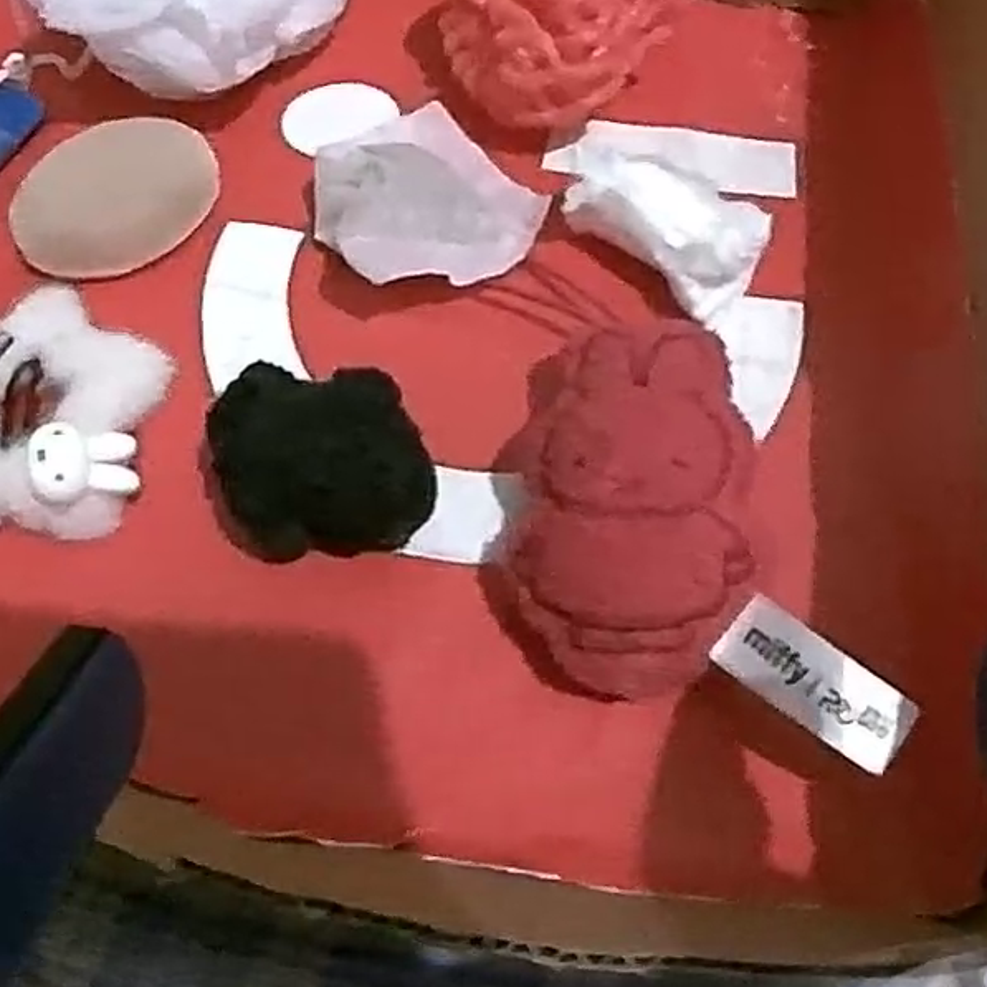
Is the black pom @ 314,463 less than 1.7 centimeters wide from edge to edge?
no
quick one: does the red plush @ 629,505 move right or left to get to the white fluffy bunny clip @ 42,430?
left
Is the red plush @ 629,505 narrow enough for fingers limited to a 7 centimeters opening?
yes
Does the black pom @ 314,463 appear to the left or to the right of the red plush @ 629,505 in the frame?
left
